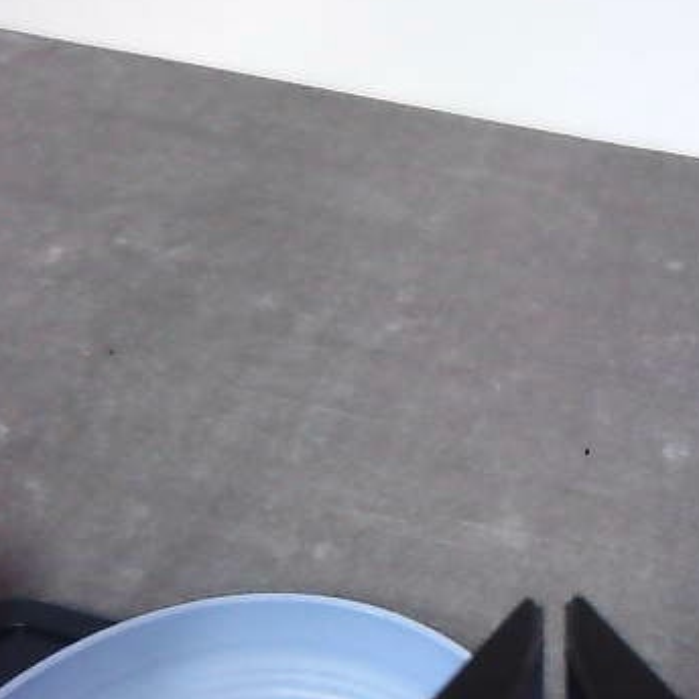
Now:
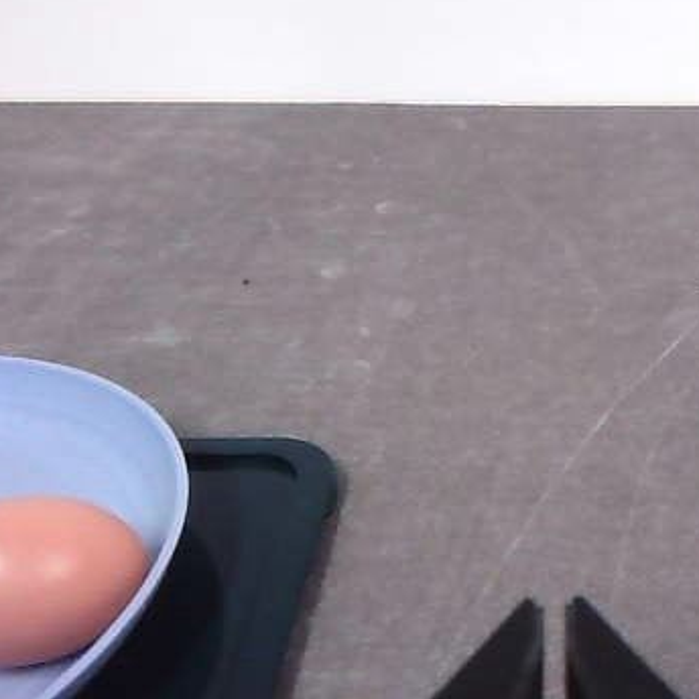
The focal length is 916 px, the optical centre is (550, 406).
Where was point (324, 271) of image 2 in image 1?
[666, 450]
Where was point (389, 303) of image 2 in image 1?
out of view
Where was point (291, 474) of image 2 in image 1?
out of view
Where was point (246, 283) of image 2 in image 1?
[588, 454]
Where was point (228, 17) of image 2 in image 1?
[568, 46]
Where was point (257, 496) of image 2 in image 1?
out of view
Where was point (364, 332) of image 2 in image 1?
out of view
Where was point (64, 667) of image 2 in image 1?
out of view
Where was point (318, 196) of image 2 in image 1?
[650, 314]
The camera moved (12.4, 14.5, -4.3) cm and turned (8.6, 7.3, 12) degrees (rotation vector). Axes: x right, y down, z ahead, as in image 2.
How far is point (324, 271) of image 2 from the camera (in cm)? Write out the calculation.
Same point in image 1: (666, 450)
Lens distortion: small
With the camera's turn undone = (666, 450) rotated by (-8.6, -7.3, -12) degrees = (571, 575)
Parallax in y = 575 − 271 = 304 px
Pixels from centre = 575 − 406 = 169 px
Depth = (focal length × move down − pixels from centre × move ahead) ÷ parallax = (916 × 14.5 − 169 × (-4.3)) ÷ 304 = (13282 − (-726.7)) ÷ 304 = 14008.7 ÷ 304 = 46.1 cm
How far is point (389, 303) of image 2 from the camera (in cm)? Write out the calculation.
Same point in image 1: out of view, so can't triangulate
Depth by eye ≈ 43.6 cm
